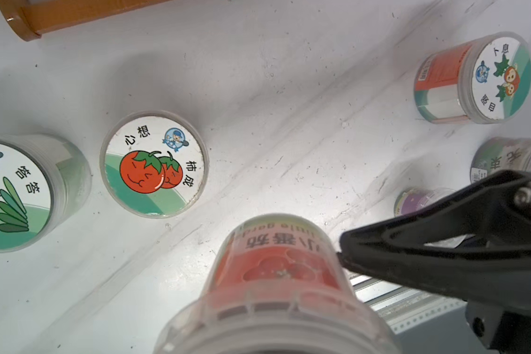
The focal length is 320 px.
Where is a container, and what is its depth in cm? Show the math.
Location: (472, 81)
Opposite edges: (463, 44), (485, 123)
Size in pixels = √((485 - 463)² + (123 - 44)²) = 82 px
Physical size ≈ 8.2 cm
Distance = focal length × physical size / size in pixels = 320 × 8.2 / 82 = 32.0 cm
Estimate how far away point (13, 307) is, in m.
0.328
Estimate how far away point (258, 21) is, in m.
0.331
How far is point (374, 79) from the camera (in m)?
0.377
